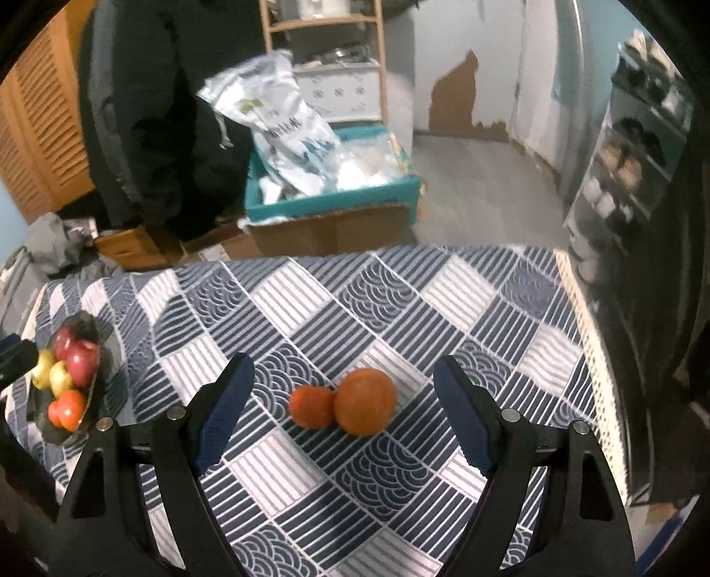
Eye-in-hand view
### Locate a small orange and estimate the distance from the camera (mm).
(311, 406), 229 millimeters

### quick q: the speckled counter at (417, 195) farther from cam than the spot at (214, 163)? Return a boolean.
Not found

### What's the distance from my viewpoint to the spot at (185, 272)? No need to be exact.
353 millimeters

